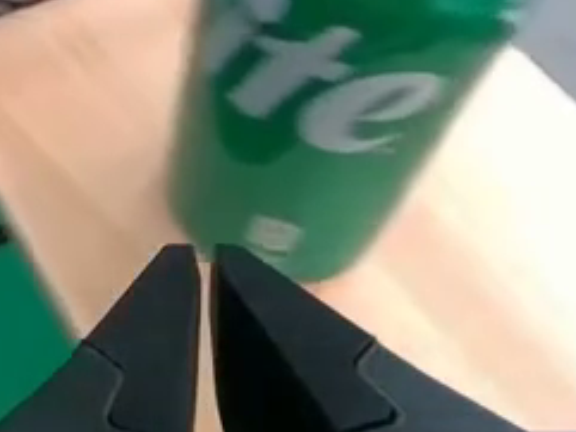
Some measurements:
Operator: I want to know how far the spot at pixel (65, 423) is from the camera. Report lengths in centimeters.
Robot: 6.0 centimetres
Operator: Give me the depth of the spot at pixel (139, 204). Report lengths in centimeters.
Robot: 23.3 centimetres
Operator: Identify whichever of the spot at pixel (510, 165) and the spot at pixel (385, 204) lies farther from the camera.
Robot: the spot at pixel (510, 165)
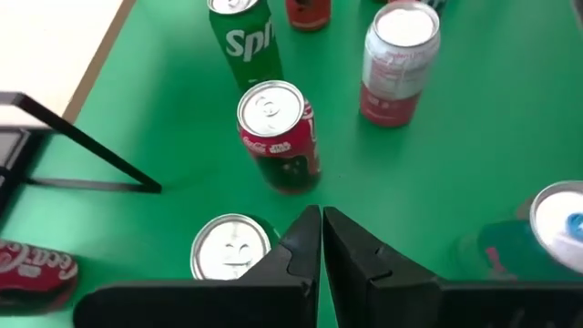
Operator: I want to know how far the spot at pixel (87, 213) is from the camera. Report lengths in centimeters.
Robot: 35.9 centimetres
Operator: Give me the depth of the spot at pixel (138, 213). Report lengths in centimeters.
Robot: 34.9 centimetres
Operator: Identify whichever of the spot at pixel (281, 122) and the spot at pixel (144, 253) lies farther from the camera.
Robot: the spot at pixel (144, 253)
